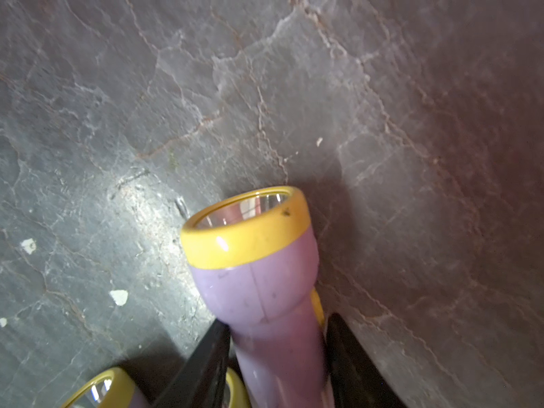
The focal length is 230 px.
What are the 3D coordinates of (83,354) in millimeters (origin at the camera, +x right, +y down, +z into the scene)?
(-99, 74, 123)

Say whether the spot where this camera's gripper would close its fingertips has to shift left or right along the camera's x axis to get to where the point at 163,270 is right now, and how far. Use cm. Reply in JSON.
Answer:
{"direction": "left", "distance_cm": 5.6}

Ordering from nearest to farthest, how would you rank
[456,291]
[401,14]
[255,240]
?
[255,240] → [401,14] → [456,291]

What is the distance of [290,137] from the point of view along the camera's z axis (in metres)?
0.102

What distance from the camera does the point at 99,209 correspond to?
4.31 inches

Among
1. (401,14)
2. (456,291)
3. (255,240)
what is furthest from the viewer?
(456,291)

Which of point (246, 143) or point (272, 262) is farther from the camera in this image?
point (246, 143)

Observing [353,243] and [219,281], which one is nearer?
[219,281]

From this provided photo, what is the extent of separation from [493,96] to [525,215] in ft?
0.180

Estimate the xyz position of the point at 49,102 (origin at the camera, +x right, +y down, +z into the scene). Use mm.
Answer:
(-98, -42, 101)

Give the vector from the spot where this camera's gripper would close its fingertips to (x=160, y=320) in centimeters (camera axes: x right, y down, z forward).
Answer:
(-5.9, 0.7, 2.3)

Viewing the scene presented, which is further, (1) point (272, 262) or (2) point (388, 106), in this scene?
(2) point (388, 106)

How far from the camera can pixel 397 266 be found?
112 mm

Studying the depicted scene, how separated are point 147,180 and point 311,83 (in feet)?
0.277

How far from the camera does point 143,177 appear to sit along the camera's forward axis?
107mm

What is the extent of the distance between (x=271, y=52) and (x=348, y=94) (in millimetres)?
37

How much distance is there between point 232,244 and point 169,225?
0.191 ft

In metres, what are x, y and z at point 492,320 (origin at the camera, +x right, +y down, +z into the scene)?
(0.113, 0.056, 0.117)

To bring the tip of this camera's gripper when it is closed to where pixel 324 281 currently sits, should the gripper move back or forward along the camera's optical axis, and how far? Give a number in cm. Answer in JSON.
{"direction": "forward", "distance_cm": 1.8}

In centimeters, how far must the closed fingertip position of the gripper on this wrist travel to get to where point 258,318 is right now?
2.9

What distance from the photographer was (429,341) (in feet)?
0.391

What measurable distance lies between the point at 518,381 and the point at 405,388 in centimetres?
6.1

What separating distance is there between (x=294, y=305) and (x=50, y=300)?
128 millimetres

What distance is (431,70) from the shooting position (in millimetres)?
97

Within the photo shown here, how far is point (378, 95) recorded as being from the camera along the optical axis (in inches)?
3.88

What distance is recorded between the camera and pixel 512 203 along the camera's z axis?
0.106 meters

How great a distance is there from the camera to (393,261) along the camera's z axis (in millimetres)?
112
